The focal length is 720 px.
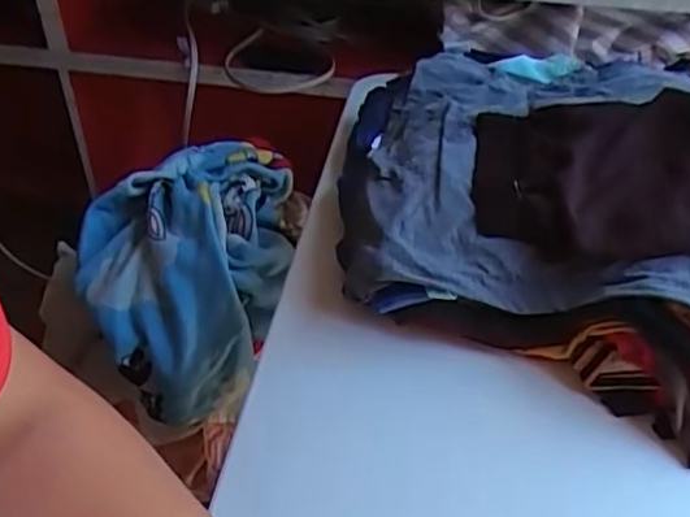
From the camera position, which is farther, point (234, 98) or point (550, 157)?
point (234, 98)

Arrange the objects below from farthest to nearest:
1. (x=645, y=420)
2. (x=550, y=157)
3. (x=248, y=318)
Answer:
(x=248, y=318), (x=550, y=157), (x=645, y=420)

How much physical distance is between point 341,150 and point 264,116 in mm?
375

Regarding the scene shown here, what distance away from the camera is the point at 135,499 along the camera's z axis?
15.06 inches

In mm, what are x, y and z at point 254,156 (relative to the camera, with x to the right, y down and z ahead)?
(-147, -165, 1170)

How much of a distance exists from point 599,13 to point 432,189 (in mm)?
608

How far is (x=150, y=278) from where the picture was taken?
0.977 meters

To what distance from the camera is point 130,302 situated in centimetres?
97.2

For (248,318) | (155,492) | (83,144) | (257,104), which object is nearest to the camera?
(155,492)

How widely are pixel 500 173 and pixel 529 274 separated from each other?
11.9 centimetres

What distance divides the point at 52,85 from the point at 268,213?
0.603 metres

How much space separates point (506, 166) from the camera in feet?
2.573

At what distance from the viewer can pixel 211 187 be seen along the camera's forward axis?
1078mm

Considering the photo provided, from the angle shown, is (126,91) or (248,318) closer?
(248,318)

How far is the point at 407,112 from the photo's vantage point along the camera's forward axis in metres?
0.966

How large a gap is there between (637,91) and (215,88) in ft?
2.474

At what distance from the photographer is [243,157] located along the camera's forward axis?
1.149 m

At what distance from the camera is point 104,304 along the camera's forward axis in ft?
3.212

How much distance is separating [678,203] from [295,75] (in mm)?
793

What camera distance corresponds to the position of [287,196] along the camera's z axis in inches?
46.58

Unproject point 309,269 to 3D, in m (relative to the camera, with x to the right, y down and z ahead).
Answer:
(-0.052, 0.017, 1.084)

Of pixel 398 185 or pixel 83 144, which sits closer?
pixel 398 185

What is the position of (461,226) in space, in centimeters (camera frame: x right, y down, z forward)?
(12.0, -3.3, 74.0)
